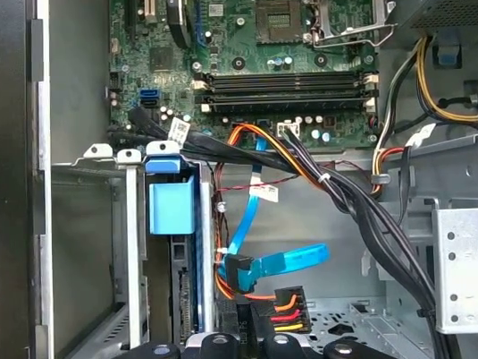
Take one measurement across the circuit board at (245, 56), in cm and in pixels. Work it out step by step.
Physical size: about 24.2 cm
Edge pixels: (111, 56), (375, 56)
Size in pixels = 375 - 111 = 264 px
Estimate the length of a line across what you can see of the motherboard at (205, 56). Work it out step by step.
Physical size: about 24.3 cm
Edge pixels: (110, 56), (375, 56)
Size in pixels = 375 - 110 = 265 px
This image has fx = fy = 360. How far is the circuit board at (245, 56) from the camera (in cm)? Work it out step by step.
Distance = focal length * physical size / size in pixels = 360 * 24.2 / 264 = 33.0 cm
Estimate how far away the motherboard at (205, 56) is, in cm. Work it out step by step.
Distance = focal length * physical size / size in pixels = 360 * 24.3 / 265 = 33.0 cm
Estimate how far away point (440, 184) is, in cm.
22.4
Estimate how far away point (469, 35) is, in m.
0.31
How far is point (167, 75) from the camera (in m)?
0.33
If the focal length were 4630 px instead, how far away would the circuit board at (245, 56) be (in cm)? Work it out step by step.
Distance = focal length * physical size / size in pixels = 4630 * 24.2 / 264 = 424.4 cm
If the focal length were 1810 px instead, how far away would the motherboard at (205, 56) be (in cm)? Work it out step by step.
Distance = focal length * physical size / size in pixels = 1810 * 24.3 / 265 = 166.0 cm
